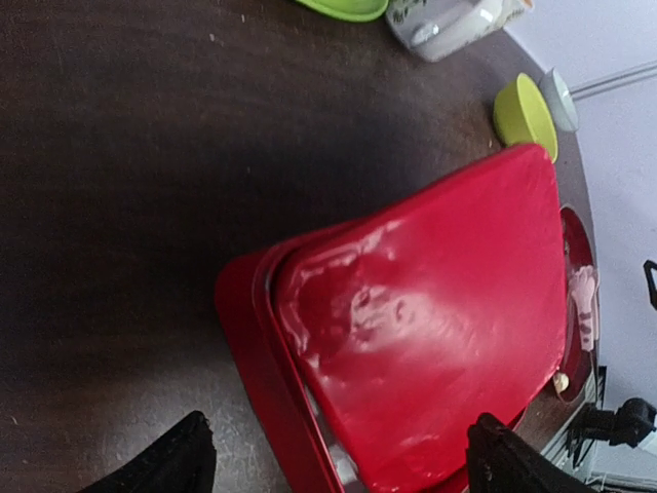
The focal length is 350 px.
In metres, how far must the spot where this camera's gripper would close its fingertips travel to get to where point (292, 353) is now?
0.04

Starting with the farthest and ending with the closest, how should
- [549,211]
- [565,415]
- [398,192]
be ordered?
[565,415] → [398,192] → [549,211]

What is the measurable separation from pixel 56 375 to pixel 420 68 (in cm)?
35.8

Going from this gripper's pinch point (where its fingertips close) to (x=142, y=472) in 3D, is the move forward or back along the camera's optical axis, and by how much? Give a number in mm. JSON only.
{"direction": "back", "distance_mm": 35}

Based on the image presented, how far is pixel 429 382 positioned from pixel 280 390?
0.236 ft

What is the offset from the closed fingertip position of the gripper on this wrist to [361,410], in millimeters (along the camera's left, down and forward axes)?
(-9, 13, 47)

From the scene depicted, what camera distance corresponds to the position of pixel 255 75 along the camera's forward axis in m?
0.19

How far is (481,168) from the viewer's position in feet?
0.49

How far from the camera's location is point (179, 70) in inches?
6.28

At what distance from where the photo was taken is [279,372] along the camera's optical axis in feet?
0.41

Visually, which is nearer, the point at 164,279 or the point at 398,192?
the point at 164,279

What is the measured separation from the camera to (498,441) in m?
0.07

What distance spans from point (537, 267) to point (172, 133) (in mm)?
217

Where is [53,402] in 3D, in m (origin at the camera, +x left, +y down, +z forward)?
(0.127, 0.065, 0.109)

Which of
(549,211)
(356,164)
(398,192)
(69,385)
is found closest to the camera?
(69,385)

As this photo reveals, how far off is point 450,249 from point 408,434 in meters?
0.10

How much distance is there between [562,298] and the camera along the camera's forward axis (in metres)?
0.21

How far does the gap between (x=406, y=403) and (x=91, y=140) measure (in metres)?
0.20

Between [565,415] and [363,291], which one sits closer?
[363,291]

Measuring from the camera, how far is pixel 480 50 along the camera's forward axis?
39.1 cm

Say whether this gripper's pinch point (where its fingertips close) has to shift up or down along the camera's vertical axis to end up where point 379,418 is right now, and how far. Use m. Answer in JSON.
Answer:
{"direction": "down", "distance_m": 0.021}

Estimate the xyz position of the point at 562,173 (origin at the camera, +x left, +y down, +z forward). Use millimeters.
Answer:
(-410, -153, 527)

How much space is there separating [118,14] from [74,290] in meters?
0.15

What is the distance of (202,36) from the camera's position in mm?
168

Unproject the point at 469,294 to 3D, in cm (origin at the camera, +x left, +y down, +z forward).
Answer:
(-6.3, 1.8, 15.6)

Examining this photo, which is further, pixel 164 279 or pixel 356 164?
pixel 356 164

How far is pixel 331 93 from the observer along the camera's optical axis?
221 millimetres
